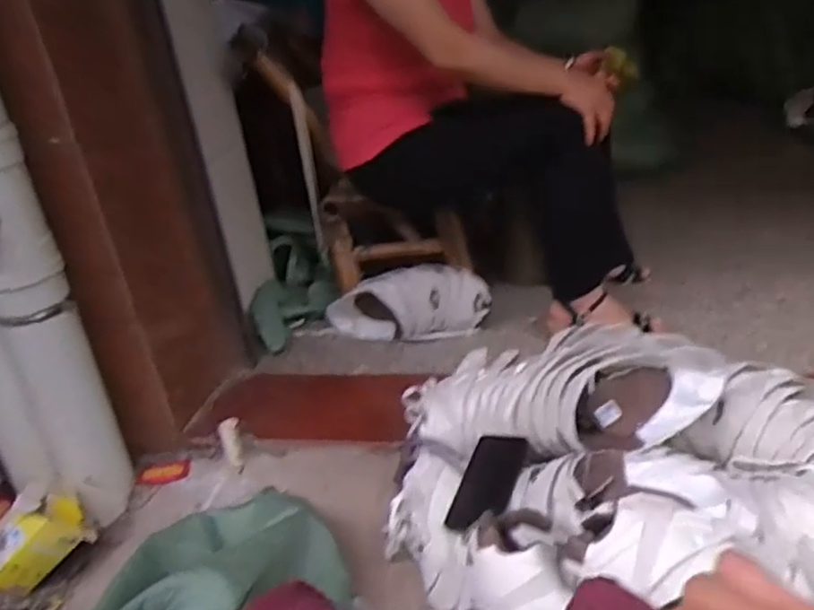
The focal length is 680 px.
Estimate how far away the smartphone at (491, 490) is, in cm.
92.3
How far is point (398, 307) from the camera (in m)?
1.377
